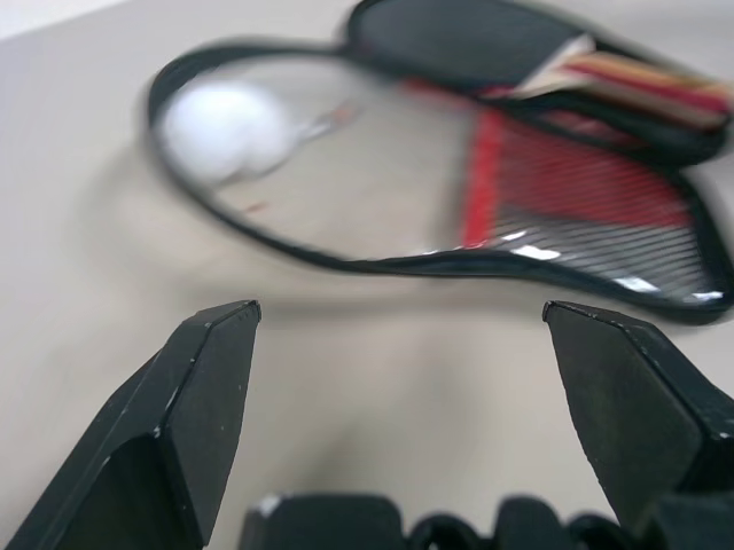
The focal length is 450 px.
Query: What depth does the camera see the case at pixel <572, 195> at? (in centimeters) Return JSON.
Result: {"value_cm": 20.7}
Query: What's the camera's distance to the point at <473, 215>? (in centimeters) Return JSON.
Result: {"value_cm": 18.8}
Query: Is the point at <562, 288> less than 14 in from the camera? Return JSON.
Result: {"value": true}
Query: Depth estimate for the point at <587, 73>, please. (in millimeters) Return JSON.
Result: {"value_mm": 242}
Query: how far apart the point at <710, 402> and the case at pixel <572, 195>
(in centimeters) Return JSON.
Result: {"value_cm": 16.2}
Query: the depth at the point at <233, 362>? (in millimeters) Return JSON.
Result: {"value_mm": 84}
